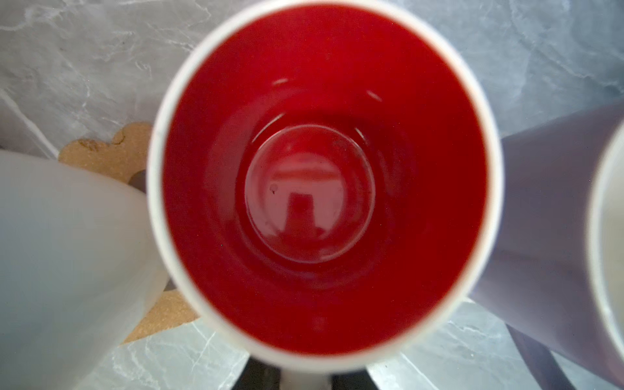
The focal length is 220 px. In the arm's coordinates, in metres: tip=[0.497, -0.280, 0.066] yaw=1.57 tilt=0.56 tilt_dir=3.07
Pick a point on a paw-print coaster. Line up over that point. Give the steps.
Paw-print coaster: at (108, 155)
Spot straight below the gripper: (298, 282)
Error right in the image ≈ -0.119 m
Error up in the image ≈ 0.076 m
Image right, in the arm's axes = (cos(yaw), sin(yaw)) = (cos(1.57), sin(1.57)) = (0.001, 1.000)
Image up, in the arm's axes = (-sin(yaw), cos(yaw)) = (-1.000, 0.001)
Move = error right × image right + error up × image up = -0.119 × (0.001, 1.000) + 0.076 × (-1.000, 0.001) = (-0.076, -0.119) m
Goal = tip + move = (0.497, -0.280) + (-0.076, -0.119) = (0.421, -0.399) m
Distance to move = √((-0.076)² + (-0.119)²) = 0.141 m
Lined up before the move (within 0.02 m)? 0.141 ≥ 0.02, so no
